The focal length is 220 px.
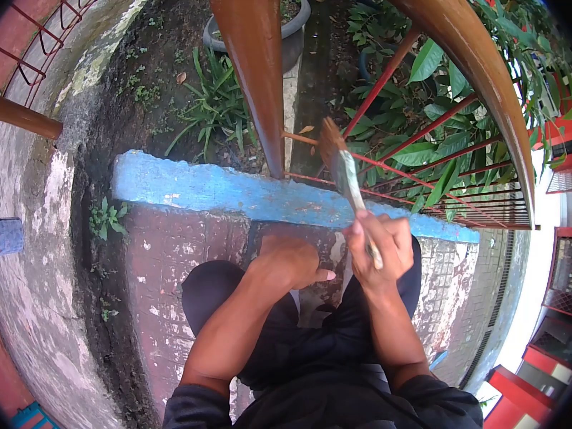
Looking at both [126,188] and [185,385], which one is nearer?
[185,385]

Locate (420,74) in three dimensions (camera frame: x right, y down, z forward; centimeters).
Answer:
(20.9, -21.4, 23.9)

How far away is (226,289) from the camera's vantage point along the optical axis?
1.171ft

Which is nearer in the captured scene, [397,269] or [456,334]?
[397,269]

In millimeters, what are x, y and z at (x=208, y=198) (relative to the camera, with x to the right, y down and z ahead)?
(-204, -42, 556)

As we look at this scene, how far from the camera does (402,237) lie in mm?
240

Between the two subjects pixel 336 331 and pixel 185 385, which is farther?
pixel 336 331

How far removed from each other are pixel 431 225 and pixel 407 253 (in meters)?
1.10

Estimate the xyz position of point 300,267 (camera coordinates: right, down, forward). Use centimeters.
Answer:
(1.9, 6.8, 27.8)

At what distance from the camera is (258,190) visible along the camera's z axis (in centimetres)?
61.5

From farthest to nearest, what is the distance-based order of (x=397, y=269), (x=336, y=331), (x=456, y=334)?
(x=456, y=334)
(x=336, y=331)
(x=397, y=269)

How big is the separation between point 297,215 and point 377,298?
1.351 feet

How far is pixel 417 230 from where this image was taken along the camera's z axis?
1.03 meters

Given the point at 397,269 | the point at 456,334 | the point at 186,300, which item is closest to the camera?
the point at 397,269

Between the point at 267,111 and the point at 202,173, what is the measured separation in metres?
0.36

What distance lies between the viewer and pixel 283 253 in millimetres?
280

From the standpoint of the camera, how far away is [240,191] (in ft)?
1.95

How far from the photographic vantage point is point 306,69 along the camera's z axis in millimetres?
1255

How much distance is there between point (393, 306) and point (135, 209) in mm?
660

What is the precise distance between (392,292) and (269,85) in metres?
0.34

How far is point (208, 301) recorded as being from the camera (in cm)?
35.4

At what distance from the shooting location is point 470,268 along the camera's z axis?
173.1 cm

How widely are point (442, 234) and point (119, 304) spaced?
5.516 feet
